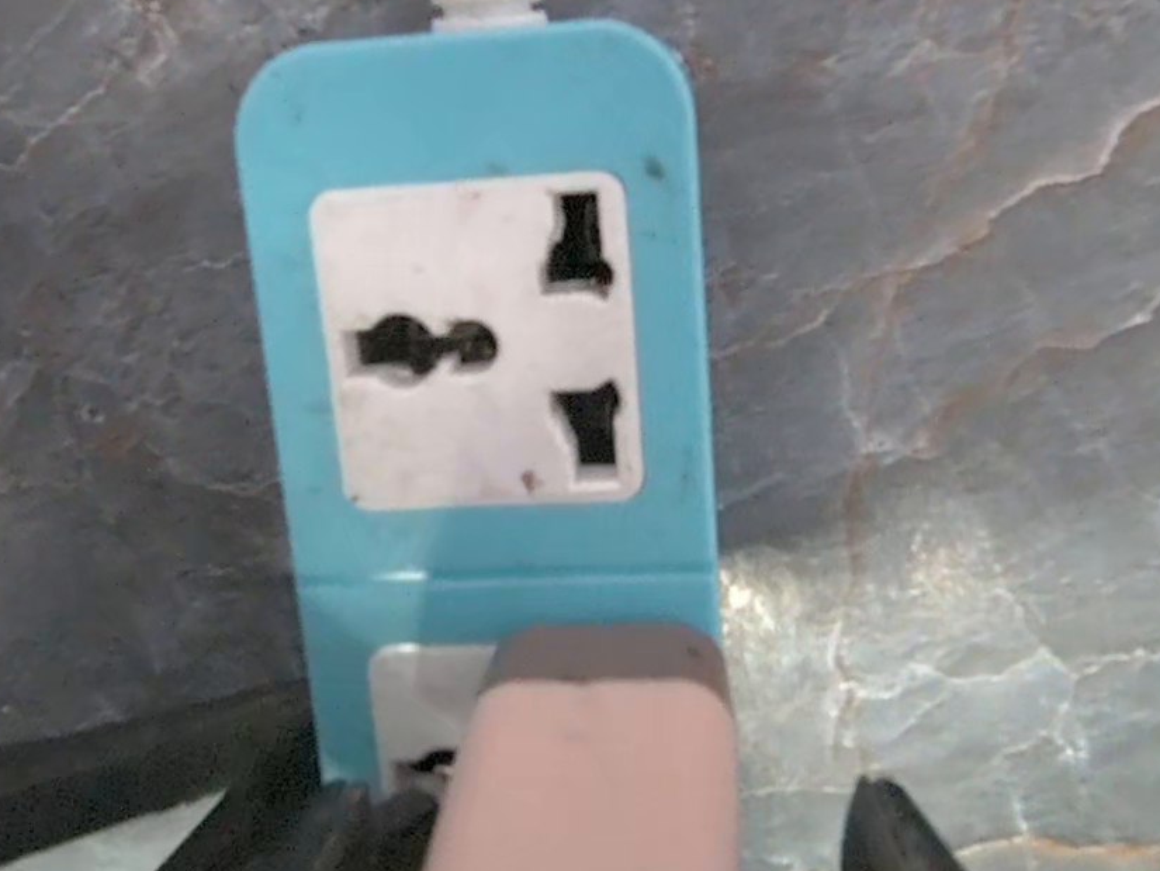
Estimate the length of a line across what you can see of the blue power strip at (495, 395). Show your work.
Physical size ≈ 4.8 cm
Opposite edges: (273, 421), (708, 372)
Size in pixels = √((708 − 273)² + (421 − 372)²) = 438 px
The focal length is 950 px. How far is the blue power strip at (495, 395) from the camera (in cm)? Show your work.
Depth = focal length × physical size ÷ size in pixels = 950 × 4.8 ÷ 438 = 10.4 cm
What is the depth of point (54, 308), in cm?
13.8
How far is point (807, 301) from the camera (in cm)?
12.9
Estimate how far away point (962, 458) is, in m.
0.131
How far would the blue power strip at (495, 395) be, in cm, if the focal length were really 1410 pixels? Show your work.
Depth = focal length × physical size ÷ size in pixels = 1410 × 4.8 ÷ 438 = 15.5 cm
